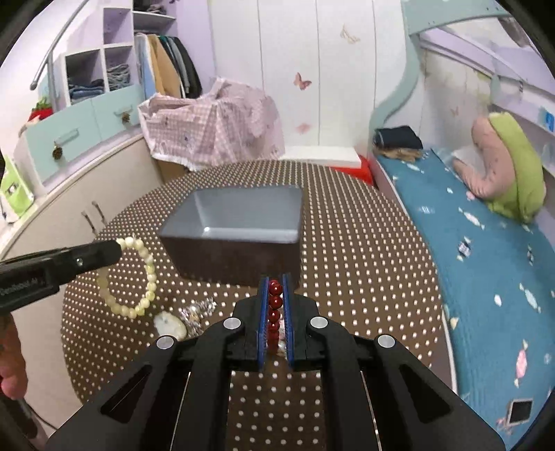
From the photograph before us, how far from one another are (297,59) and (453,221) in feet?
4.514

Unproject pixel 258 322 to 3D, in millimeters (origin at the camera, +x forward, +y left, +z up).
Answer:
(81, 6, -37)

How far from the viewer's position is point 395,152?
115.7cm

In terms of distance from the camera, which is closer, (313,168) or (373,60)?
(313,168)

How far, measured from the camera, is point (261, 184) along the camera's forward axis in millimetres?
406

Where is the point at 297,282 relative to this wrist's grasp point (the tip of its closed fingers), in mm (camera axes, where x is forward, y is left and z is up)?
(84, -23, -17)

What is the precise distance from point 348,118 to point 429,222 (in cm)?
103.4

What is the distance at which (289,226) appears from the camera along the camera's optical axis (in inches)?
11.13

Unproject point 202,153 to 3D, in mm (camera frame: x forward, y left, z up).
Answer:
(879, 320, 346)

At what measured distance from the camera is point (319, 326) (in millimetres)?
76

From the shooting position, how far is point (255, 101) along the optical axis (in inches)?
43.80

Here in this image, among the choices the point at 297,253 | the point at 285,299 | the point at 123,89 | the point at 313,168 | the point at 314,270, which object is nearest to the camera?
the point at 285,299

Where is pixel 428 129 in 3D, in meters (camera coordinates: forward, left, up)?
(1.205, -1.199, 0.787)

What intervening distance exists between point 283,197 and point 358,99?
1465 mm

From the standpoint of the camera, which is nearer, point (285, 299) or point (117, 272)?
point (285, 299)

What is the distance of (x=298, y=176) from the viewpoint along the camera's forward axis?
419 mm

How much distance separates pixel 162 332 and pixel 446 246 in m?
0.856

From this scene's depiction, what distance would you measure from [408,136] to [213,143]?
3.956 ft

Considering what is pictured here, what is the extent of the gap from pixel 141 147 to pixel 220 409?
116.9 centimetres

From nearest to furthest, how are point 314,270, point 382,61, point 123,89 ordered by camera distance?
1. point 314,270
2. point 123,89
3. point 382,61

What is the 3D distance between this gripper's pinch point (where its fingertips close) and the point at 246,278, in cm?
9.4

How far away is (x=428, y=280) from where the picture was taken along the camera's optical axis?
20.0cm

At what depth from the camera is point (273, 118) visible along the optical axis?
128.5 centimetres

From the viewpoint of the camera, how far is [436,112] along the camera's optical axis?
109.6cm

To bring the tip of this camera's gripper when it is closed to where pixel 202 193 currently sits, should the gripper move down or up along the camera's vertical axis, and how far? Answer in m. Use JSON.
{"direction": "up", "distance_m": 0.085}

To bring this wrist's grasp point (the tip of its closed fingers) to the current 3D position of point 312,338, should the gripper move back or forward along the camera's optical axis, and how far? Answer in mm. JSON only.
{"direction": "back", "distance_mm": 55}
